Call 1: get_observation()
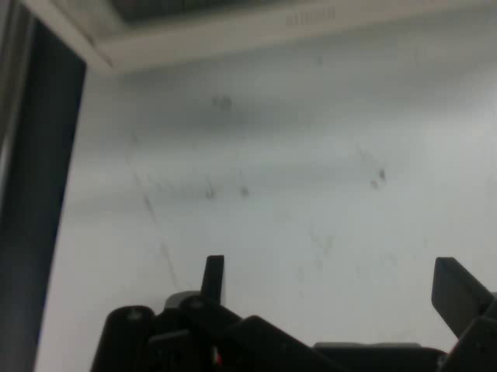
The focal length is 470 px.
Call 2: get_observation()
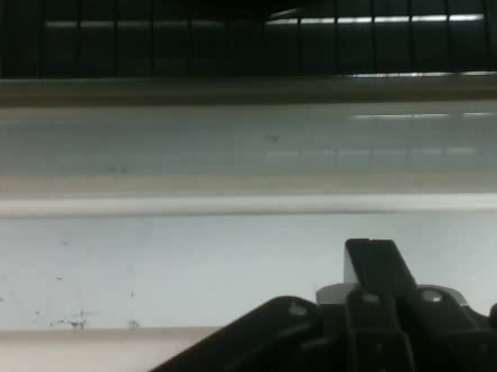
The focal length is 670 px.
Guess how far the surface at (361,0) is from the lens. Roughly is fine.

Maybe 17 inches.

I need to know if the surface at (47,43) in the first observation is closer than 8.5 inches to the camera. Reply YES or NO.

NO

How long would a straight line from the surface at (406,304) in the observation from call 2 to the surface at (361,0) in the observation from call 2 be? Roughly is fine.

Looks like 13 inches.

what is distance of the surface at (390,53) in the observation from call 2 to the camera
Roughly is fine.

Its depth is about 17 inches.

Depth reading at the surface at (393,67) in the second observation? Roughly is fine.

Roughly 17 inches.

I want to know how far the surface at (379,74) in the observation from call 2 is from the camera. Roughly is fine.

I'd estimate 17 inches.

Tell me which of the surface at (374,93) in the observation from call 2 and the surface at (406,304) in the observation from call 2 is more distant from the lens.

The surface at (374,93) in the observation from call 2 is more distant.

